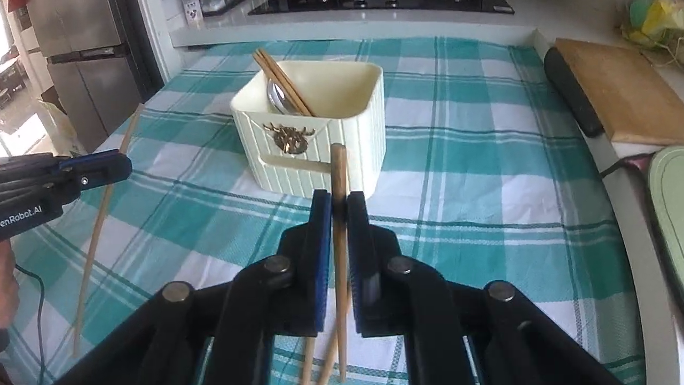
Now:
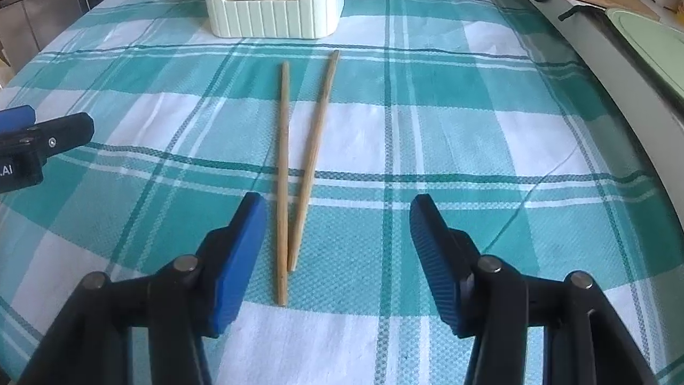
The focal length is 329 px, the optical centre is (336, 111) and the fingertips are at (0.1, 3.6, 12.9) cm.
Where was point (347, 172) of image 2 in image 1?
[359, 366]
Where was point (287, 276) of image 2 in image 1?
out of view
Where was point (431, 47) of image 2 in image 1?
[463, 220]
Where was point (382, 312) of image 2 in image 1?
out of view
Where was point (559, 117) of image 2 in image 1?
[570, 304]
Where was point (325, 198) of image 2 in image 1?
out of view
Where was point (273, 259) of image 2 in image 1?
out of view
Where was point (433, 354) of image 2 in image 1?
out of view
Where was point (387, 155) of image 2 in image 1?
[396, 354]
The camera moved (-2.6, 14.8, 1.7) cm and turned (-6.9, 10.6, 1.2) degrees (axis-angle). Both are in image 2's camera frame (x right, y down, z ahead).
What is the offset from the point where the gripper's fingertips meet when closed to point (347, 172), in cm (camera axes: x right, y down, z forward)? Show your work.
Match in image 1: (359, 366)
Lens distortion: too large to triangulate
Estimated depth ≈ 22.6 cm
Right of the camera = (x - centre x) · depth / focal length = (347 - 336) · 22.6 / 329 = 0.8 cm
Down from the camera = (y - centre y) · depth / focal length = (172 - 111) · 22.6 / 329 = 4.2 cm
Offset = (right, down, depth) - fingertips = (0.8, 4.2, 22.6) - (0.1, 3.6, 12.9) = (0.7, 0.6, 9.7) cm
Would closing now pinch that exact spot? no
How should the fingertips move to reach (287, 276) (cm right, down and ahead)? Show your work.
Match in image 1: out of view, so can't triangulate
Estimated depth ≈ 16.5 cm
Right of the camera ≈ -2.7 cm
Down from the camera ≈ 9.1 cm
Offset = (right, down, depth) - fingertips = (-2.7, 9.1, 16.5) - (0.1, 3.6, 12.9) = (-2.8, 5.5, 3.6) cm
Would closing now pinch that exact spot? no
